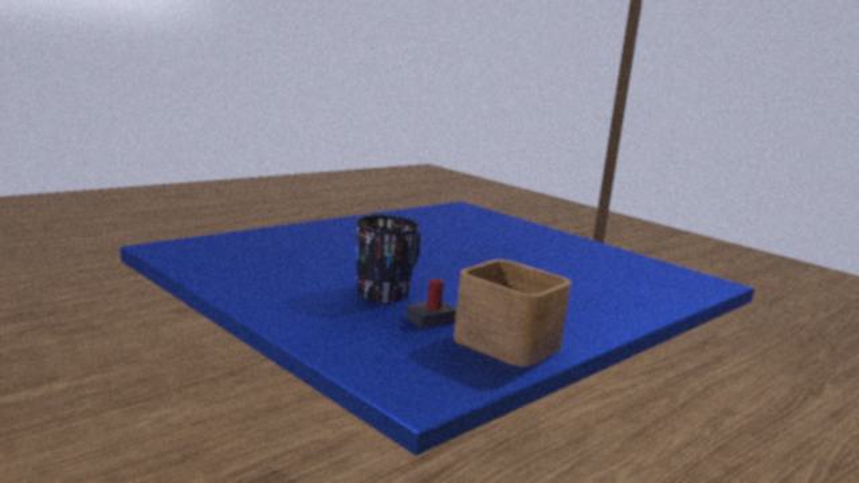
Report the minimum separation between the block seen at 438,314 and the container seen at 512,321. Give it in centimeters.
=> 2.5 centimeters.
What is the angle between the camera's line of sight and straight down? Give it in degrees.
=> 74°.
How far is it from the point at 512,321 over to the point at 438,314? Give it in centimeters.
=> 14.6 centimeters.
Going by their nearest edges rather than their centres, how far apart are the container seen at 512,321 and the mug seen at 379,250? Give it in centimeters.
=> 13.2 centimeters.
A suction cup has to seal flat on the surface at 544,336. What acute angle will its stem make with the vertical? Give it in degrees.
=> 90°.
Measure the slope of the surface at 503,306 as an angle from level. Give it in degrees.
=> 90°.
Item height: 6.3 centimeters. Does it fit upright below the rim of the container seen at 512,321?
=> Yes.
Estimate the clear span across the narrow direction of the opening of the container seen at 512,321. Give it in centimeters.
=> 9.9 centimeters.
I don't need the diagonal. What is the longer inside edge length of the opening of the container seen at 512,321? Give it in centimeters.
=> 11.4 centimeters.
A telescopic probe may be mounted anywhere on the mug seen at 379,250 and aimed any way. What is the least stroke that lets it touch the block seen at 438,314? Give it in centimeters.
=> 5.8 centimeters.
